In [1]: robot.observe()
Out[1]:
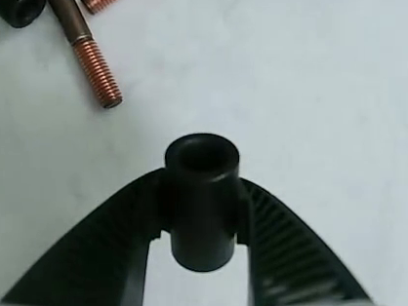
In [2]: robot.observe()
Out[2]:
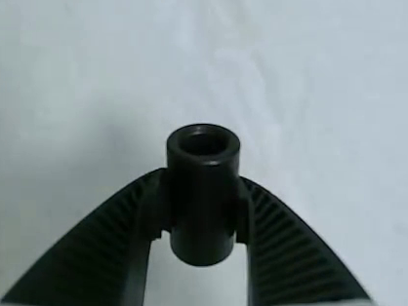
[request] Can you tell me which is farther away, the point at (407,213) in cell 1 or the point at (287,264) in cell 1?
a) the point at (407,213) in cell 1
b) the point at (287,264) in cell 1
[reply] a
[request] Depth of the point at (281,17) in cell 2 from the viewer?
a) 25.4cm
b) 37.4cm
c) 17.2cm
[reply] c
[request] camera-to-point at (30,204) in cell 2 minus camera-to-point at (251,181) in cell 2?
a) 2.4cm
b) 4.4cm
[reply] b
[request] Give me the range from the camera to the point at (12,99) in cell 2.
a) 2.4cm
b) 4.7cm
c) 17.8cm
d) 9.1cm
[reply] c
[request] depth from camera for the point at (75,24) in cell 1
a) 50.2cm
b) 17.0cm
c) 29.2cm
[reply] b
